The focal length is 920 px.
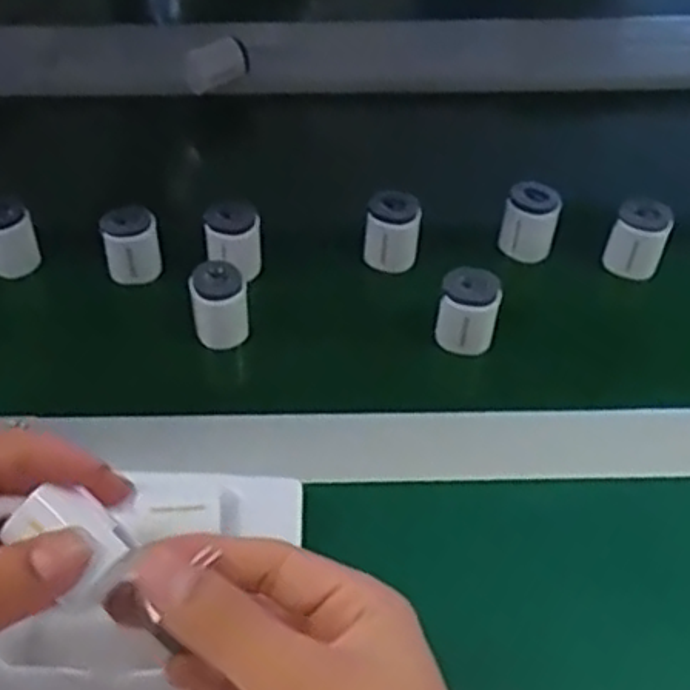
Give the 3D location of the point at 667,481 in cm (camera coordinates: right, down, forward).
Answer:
(15.4, 6.5, 45.0)

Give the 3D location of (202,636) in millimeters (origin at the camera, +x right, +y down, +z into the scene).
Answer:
(-42, 87, 273)

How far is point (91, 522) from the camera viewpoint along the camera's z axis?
290 millimetres

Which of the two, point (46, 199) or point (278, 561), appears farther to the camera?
point (46, 199)

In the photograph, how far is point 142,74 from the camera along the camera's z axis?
92.2 centimetres

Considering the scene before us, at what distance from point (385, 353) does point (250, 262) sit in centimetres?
9.5

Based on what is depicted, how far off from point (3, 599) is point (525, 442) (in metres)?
0.265

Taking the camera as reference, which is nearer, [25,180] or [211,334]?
[211,334]

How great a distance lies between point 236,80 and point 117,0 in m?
0.474

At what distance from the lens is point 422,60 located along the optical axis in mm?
779

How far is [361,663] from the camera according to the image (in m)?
0.286

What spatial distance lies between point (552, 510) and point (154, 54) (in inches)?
26.13

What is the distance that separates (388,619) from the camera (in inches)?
12.05

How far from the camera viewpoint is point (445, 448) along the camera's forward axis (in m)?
0.448

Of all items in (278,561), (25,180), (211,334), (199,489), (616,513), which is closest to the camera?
(278,561)

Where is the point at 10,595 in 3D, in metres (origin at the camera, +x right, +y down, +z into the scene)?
(-0.101, 0.075, 0.273)

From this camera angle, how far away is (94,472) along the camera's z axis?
0.296 metres

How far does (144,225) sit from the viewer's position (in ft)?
1.683

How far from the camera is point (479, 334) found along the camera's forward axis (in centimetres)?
49.6

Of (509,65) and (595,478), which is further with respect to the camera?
(509,65)

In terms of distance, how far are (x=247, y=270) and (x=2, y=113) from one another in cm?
26.8

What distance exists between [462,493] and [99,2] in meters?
0.826

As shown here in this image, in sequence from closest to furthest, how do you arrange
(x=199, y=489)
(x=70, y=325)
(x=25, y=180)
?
1. (x=199, y=489)
2. (x=70, y=325)
3. (x=25, y=180)
